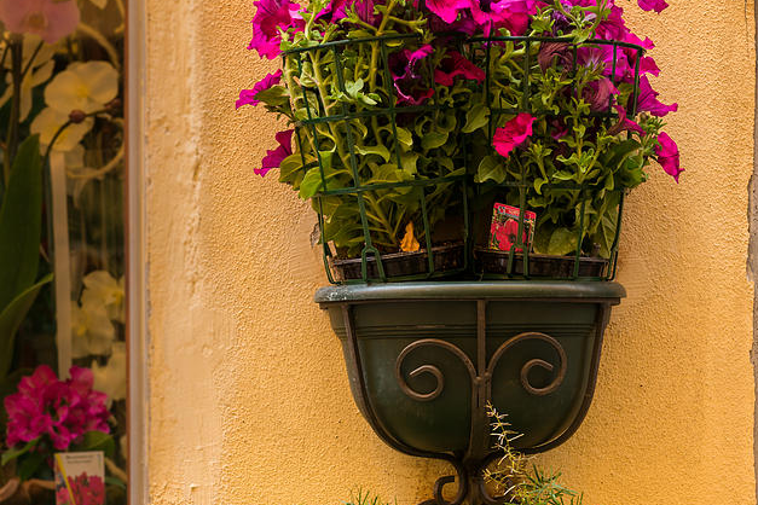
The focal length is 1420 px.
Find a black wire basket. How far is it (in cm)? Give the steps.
Position in the image: (381, 158)
Edges: (352, 40), (412, 279)
Span in pixels = sqrt((412 - 352)^2 + (279 - 40)^2) = 246 px
Actual span ≈ 28.4 cm
Depth = focal length * actual span / span in pixels = 1420 * 28.4 / 246 = 163.9 cm
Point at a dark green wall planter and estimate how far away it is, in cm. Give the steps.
Position in the image: (472, 369)
Edges: (351, 378), (597, 357)
Span in pixels = sqrt((597 - 351)^2 + (378 - 357)^2) = 247 px
Actual span ≈ 29.1 cm
Depth = focal length * actual span / span in pixels = 1420 * 29.1 / 247 = 167.3 cm
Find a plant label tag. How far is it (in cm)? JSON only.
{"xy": [80, 482], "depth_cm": 212.1}
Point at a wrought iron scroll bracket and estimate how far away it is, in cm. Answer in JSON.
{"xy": [479, 430], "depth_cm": 169.1}
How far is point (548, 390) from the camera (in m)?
1.67
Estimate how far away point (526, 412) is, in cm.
168.8
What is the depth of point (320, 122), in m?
1.63
